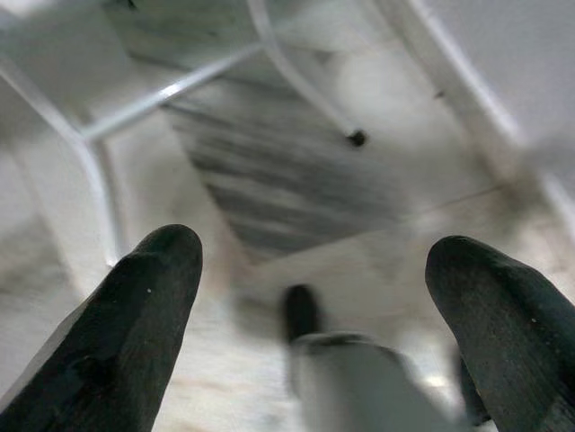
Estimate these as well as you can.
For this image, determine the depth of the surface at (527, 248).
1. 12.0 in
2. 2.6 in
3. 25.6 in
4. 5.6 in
3
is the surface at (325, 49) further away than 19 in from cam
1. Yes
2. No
1
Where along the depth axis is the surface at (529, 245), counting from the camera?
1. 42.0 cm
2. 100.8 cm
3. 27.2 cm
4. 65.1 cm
4
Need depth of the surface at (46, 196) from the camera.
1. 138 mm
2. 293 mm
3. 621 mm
3
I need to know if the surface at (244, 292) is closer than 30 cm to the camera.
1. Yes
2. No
2
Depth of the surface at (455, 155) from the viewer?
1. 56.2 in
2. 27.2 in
2
